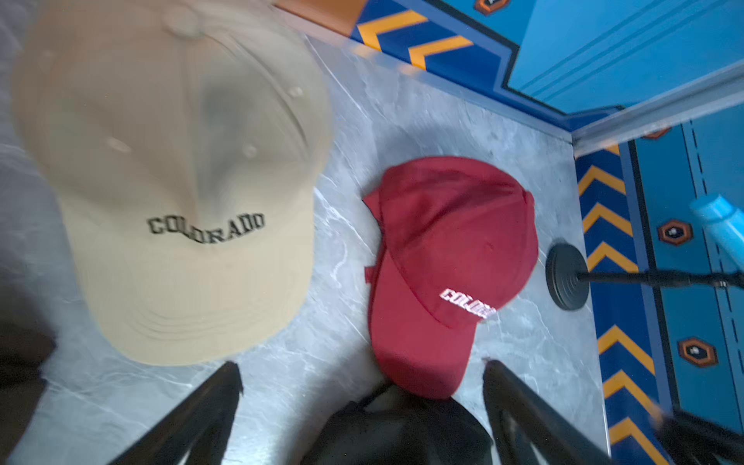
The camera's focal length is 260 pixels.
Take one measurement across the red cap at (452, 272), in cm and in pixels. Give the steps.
Real size ≈ 24.8 cm
Opposite edges: (448, 156), (457, 386)
Apparent size = √((457 − 448)² + (386 − 156)²) = 230 px
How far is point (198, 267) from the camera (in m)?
0.206
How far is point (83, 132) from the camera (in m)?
0.129
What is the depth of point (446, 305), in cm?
26.6
